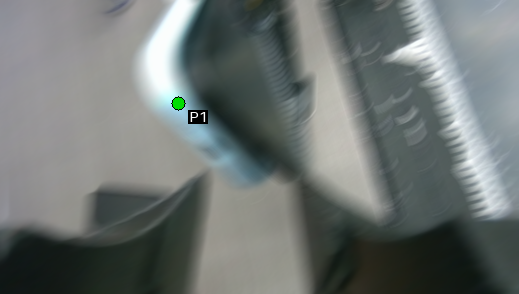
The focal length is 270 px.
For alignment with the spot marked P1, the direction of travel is left.
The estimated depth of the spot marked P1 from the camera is 7.9 centimeters.
